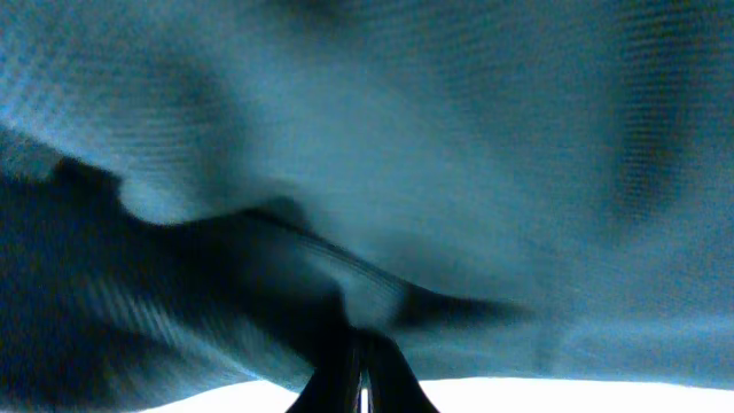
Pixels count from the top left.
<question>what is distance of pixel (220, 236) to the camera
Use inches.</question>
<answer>about 3.4 inches</answer>
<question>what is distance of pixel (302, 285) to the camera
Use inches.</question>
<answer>about 3.5 inches</answer>
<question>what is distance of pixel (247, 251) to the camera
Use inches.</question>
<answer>about 3.5 inches</answer>
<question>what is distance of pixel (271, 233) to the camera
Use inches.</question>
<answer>about 3.5 inches</answer>
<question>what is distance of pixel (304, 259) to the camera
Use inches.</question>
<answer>about 3.5 inches</answer>
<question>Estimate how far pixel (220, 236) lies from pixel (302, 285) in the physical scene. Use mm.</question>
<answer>about 22 millimetres</answer>
